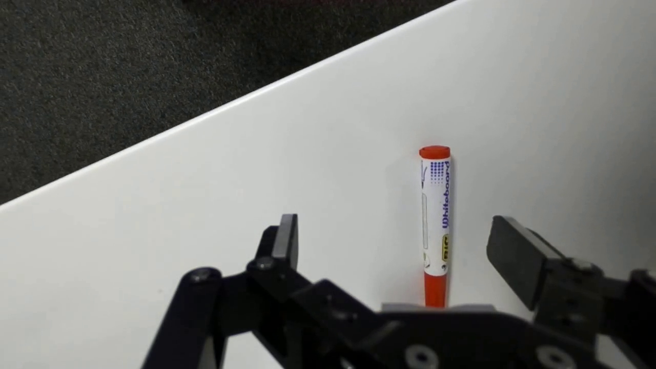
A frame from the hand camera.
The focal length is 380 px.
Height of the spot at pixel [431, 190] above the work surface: 2.0 centimeters.
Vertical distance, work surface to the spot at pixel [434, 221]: 2.0 centimeters.
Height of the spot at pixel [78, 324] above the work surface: 0.0 centimeters.
